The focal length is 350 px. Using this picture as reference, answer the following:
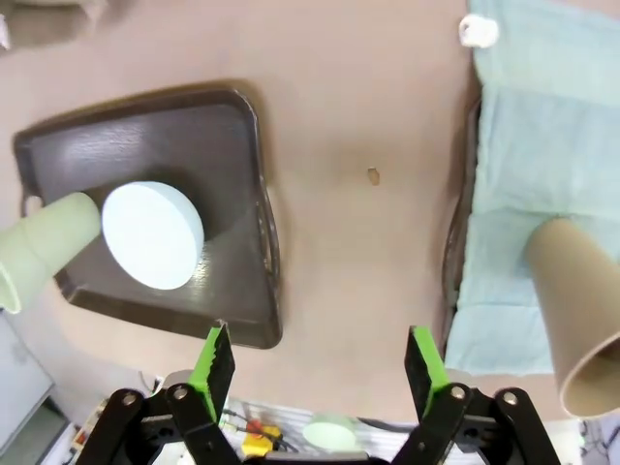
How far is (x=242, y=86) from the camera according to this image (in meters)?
0.282

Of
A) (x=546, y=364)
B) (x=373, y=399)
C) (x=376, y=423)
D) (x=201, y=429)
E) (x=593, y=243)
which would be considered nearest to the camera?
(x=201, y=429)

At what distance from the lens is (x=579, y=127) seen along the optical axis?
21.1 cm

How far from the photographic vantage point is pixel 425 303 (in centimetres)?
34.5

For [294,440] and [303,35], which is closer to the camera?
[303,35]

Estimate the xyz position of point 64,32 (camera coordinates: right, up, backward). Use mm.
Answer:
(-286, 241, -283)

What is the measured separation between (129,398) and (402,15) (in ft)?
0.940

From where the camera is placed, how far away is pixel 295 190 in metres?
0.319

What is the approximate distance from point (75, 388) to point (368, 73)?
13.399 feet

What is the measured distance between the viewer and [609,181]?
229mm

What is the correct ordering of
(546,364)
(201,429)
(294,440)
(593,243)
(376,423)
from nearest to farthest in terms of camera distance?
(201,429)
(593,243)
(546,364)
(376,423)
(294,440)

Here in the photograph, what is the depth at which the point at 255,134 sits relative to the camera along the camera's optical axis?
27.3 cm

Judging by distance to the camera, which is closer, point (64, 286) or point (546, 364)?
point (546, 364)

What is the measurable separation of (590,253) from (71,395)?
177.18 inches

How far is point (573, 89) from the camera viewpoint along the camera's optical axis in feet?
0.647

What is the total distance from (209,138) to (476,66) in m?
0.236

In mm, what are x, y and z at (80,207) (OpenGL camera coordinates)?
(-274, 39, -356)

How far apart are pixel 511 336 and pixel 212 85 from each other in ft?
1.264

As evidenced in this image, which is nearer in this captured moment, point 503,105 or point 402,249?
point 503,105

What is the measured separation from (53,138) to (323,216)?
35.7cm

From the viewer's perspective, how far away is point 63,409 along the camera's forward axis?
343.2 cm

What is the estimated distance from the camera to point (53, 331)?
2.407m

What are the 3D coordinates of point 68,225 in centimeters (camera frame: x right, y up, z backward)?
(-27.5, 1.7, -33.3)
